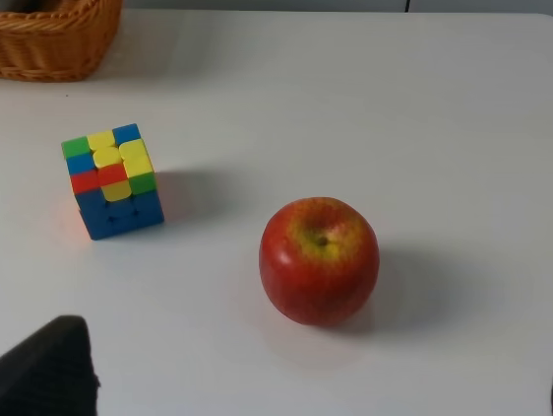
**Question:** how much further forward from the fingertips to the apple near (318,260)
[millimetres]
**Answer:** around 207 mm

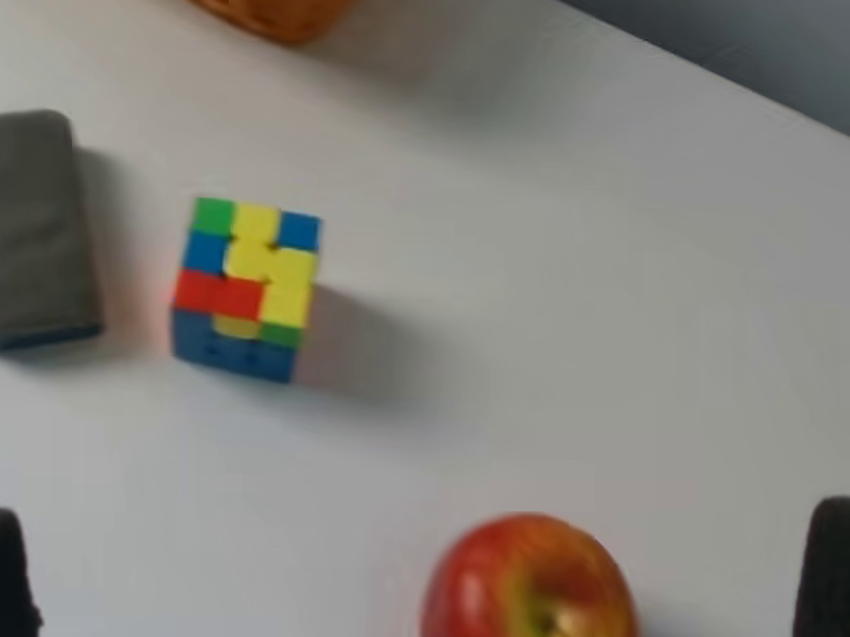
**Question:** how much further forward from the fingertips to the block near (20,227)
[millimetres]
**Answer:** around 313 mm

